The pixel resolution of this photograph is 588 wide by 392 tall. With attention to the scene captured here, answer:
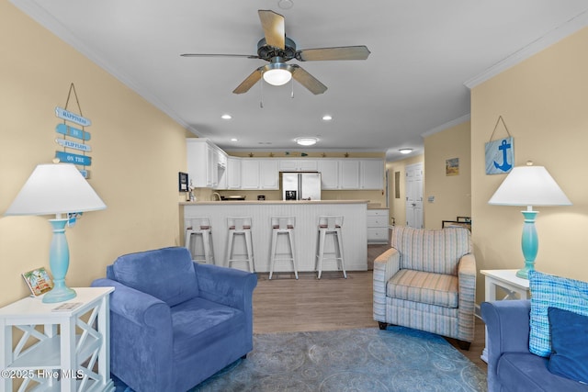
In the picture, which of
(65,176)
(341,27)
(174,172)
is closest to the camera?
(65,176)

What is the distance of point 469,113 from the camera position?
404 centimetres

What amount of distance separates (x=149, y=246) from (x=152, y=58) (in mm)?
2086

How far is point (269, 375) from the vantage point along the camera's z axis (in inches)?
75.9

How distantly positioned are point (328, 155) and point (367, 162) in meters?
1.05

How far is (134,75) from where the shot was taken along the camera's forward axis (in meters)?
2.72

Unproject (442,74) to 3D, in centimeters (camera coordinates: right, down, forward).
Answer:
(150, -123, 275)

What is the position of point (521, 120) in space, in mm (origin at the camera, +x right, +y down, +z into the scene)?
(1983, -657, 2369)

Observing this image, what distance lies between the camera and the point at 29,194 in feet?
4.62

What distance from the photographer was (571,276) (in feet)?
6.53

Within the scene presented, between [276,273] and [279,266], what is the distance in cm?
12

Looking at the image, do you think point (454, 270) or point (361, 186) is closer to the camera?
point (454, 270)

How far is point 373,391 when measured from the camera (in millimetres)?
1755

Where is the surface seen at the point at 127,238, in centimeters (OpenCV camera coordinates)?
(-171, 43, 279)

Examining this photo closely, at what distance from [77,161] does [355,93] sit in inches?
111

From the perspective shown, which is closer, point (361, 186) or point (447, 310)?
point (447, 310)

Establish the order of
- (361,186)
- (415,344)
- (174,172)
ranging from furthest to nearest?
(361,186), (174,172), (415,344)

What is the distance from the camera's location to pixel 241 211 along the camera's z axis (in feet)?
14.7

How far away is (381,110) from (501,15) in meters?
2.11

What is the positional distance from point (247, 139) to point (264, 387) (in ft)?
15.5

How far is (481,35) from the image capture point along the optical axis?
2.05m

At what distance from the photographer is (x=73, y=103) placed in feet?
6.86
